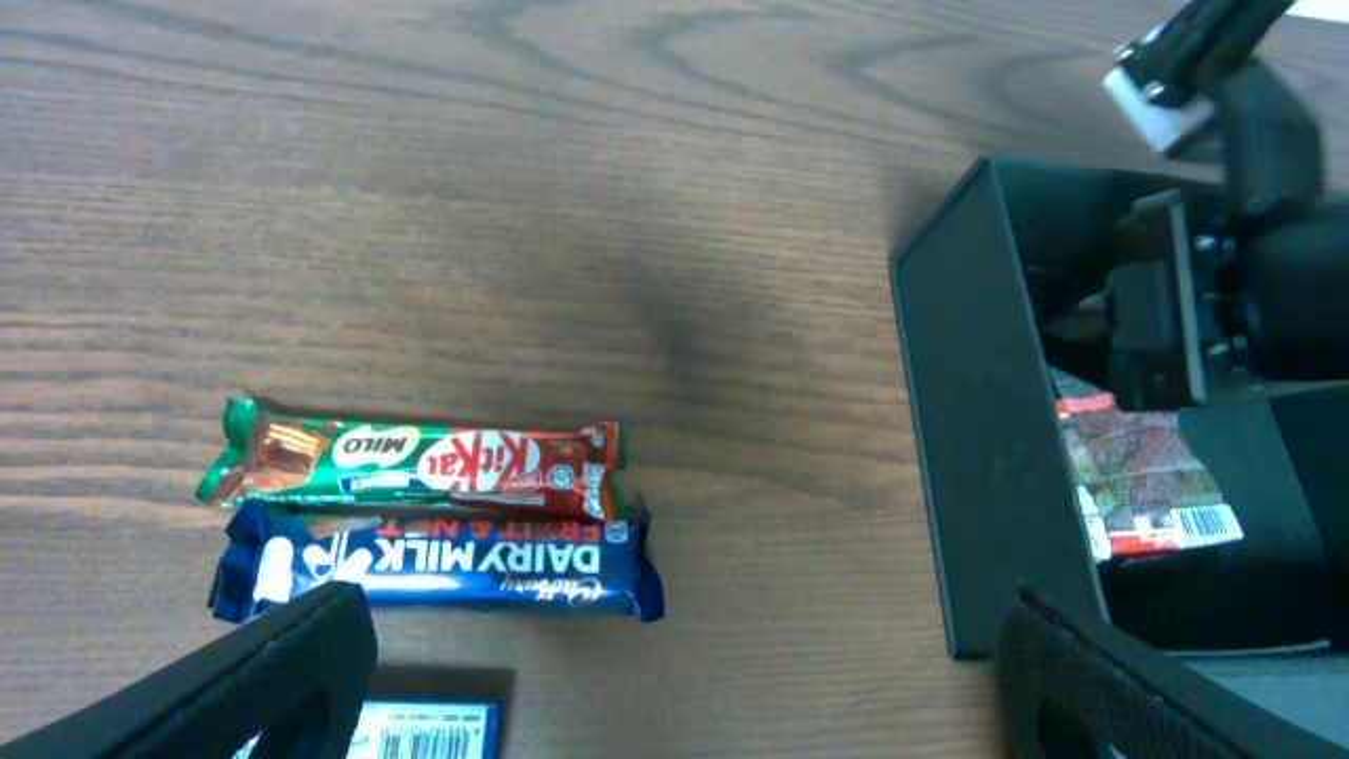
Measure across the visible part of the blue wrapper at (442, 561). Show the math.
Actual span ≈ 13.6 cm
Edges: (220, 561), (648, 561)
Span in the image = 648 − 220 = 428 px
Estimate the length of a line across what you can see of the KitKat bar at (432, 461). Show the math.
Actual span ≈ 13.0 cm
Edges: (224, 451), (613, 471)
Span in the image = √((613 − 224)² + (471 − 451)²) = 390 px
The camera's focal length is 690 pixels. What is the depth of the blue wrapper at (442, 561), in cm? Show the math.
Distance from the camera = focal length × actual span ÷ span in the image = 690 × 13.6 ÷ 428 = 21.9 cm
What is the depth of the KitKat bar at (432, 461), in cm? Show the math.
Distance from the camera = focal length × actual span ÷ span in the image = 690 × 13.0 ÷ 390 = 23.0 cm
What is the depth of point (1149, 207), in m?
0.206
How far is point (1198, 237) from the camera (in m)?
0.206
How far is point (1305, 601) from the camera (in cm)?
30.0
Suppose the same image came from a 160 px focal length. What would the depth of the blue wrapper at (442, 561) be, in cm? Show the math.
Distance from the camera = focal length × actual span ÷ span in the image = 160 × 13.6 ÷ 428 = 5.1 cm
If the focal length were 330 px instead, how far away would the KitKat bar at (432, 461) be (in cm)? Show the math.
Distance from the camera = focal length × actual span ÷ span in the image = 330 × 13.0 ÷ 390 = 11.0 cm
